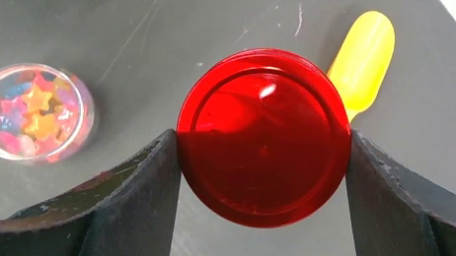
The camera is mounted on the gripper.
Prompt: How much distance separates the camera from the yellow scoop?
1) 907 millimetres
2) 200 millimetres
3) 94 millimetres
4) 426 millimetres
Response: 4)

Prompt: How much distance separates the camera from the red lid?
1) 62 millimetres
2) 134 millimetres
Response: 2)

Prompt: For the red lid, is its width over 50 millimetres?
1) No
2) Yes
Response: 2)

